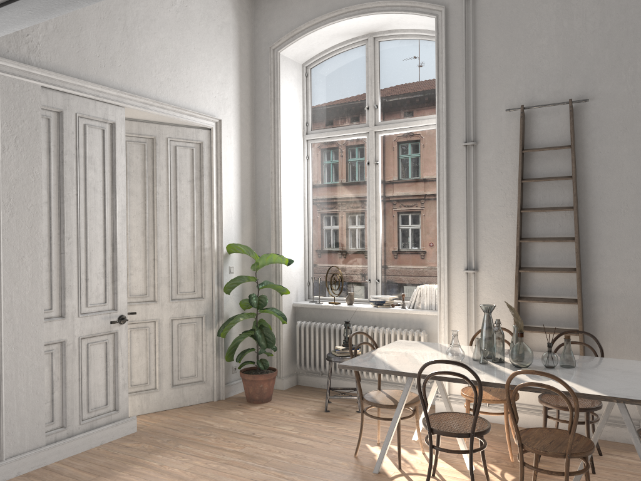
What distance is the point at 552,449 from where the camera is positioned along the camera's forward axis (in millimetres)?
3131

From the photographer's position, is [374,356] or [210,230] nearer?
[374,356]

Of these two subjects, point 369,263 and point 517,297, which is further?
point 369,263

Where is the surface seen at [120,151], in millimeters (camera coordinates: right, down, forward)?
(-1716, -801, 4762)

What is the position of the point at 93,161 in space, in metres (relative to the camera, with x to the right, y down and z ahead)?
(-1.86, -0.68, 4.56)

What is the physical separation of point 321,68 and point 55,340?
411 cm

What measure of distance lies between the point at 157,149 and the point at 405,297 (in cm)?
296

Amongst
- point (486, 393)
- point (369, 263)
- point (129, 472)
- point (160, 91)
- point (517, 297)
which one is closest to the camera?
point (129, 472)

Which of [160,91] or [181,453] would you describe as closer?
[181,453]

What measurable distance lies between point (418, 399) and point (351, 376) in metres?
1.78

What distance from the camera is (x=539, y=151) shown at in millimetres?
4769

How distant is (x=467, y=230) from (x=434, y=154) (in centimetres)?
107

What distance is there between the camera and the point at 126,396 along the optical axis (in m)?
4.81

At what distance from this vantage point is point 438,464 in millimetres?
4060

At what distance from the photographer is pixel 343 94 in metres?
6.32

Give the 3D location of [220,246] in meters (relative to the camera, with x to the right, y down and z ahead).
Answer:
(-1.04, 0.01, 5.79)

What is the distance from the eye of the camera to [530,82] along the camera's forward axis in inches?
189

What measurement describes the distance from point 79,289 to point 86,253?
289 millimetres

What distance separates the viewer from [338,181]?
251 inches

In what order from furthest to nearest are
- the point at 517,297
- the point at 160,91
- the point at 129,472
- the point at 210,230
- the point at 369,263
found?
the point at 369,263
the point at 210,230
the point at 160,91
the point at 517,297
the point at 129,472

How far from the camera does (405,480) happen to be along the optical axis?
379 centimetres

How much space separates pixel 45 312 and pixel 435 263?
12.0 ft

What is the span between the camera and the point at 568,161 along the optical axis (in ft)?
15.3
